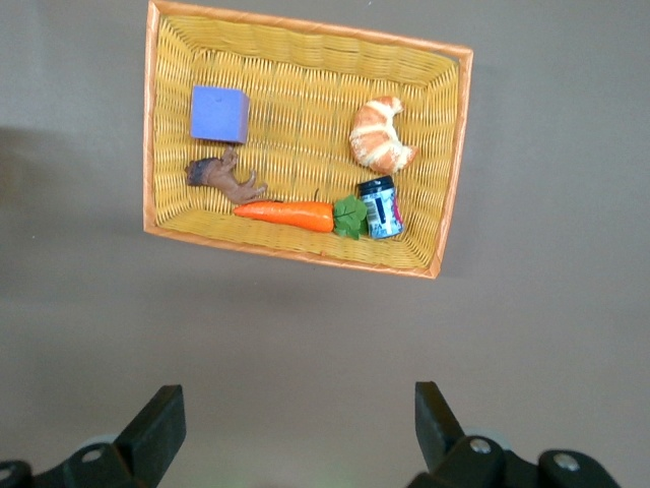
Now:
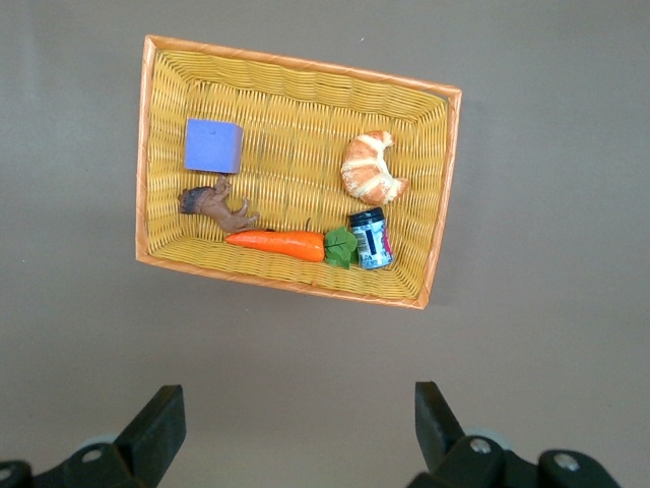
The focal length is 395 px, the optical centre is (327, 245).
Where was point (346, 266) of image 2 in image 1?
[356, 237]
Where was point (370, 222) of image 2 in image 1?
[379, 190]
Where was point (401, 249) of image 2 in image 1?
[412, 219]
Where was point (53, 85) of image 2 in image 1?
[58, 58]
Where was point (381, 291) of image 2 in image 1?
[391, 261]
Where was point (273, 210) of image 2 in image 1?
[281, 182]
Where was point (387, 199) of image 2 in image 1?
[397, 167]
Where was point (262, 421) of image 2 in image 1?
[273, 395]
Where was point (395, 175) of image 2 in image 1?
[405, 143]
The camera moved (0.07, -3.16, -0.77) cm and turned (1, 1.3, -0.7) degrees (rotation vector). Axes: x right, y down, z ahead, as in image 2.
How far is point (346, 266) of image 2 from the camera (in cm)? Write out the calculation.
Same point in image 1: (356, 237)
Lens distortion: small
With the camera's turn undone = (356, 237) rotated by (-1, -1.3, 0.7) degrees = (347, 244)
Disparity in y = 244 - 266 = -22 px
Pixels from centre = 244 - 245 = -1 px
Depth = (focal length * move down - pixels from centre * move ahead) / disparity = (395 * (-3.16) - (-1) * (-0.77)) / (-22) = (-1248.2 - 0.77) / (-22) = -1248.97 / (-22) = 56.8 cm
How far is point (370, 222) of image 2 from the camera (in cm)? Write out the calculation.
Same point in image 1: (379, 190)
Lens distortion: small
With the camera's turn undone = (379, 190) rotated by (-1, -1.3, 0.7) degrees = (370, 198)
Disparity in y = 198 - 222 = -24 px
Pixels from centre = 198 - 245 = -47 px
Depth = (focal length * move down - pixels from centre * move ahead) / disparity = (395 * (-3.16) - (-47) * (-0.77)) / (-24) = (-1248.2 - 36.19) / (-24) = -1284.39 / (-24) = 53.5 cm
